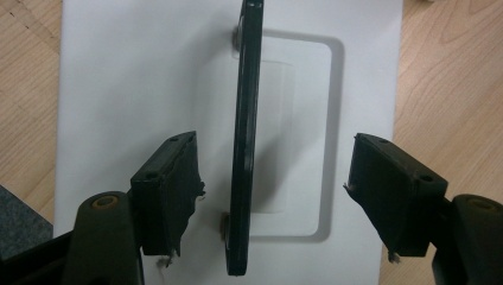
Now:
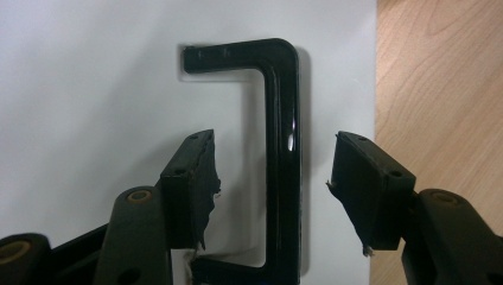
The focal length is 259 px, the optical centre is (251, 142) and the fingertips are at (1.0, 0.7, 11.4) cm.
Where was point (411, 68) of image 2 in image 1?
[425, 70]
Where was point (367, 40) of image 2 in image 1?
[393, 38]
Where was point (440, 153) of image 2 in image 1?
[447, 148]
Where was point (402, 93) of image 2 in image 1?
[416, 91]
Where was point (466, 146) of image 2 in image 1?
[470, 144]
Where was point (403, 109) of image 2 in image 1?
[417, 106]
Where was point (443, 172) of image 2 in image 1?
[449, 165]
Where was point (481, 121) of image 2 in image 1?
[484, 123]
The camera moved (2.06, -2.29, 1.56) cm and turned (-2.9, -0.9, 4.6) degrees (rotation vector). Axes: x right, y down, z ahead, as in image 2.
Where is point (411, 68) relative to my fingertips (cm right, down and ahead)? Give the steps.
In image 1: (425, 70)
Lens distortion: small
Without the rotation = (425, 70) rotated by (2.9, 0.9, -4.6) degrees = (427, 40)
Parallax in y = 40 - 68 = -28 px
Pixels from centre = 40 - 142 = -102 px
Depth = (focal length * move down - pixels from centre * move ahead) / parallax = (259 * (-2.29) - (-102) * 1.56) / (-28) = (-593.11 - (-159.12)) / (-28) = -433.99 / (-28) = 15.5 cm
Right of the camera = (x - centre x) * depth / focal length = (411 - 251) * 15.5 / 259 = 9.6 cm
Down from the camera = (y - centre y) * depth / focal length = (68 - 142) * 15.5 / 259 = -4.4 cm
From the fingertips = (right, down, depth) - fingertips = (9.6, -4.4, 15.5) - (1.0, 0.7, 11.4) = (8.6, -5.1, 4.1) cm
Between the fingers? no
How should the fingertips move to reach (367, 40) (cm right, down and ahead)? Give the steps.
In image 1: (393, 38)
Lens distortion: small
Without the rotation = (393, 38) rotated by (2.9, 0.9, -4.6) degrees = (392, 10)
Parallax in y = 10 - 40 = -30 px
Pixels from centre = 10 - 142 = -132 px
Depth = (focal length * move down - pixels from centre * move ahead) / parallax = (259 * (-2.29) - (-132) * 1.56) / (-30) = (-593.11 - (-205.92)) / (-30) = -387.19 / (-30) = 12.9 cm
Right of the camera = (x - centre x) * depth / focal length = (367 - 251) * 12.9 / 259 = 5.8 cm
Down from the camera = (y - centre y) * depth / focal length = (40 - 142) * 12.9 / 259 = -5.1 cm
From the fingertips = (right, down, depth) - fingertips = (5.8, -5.1, 12.9) - (1.0, 0.7, 11.4) = (4.8, -5.8, 1.5) cm
Between the fingers? no
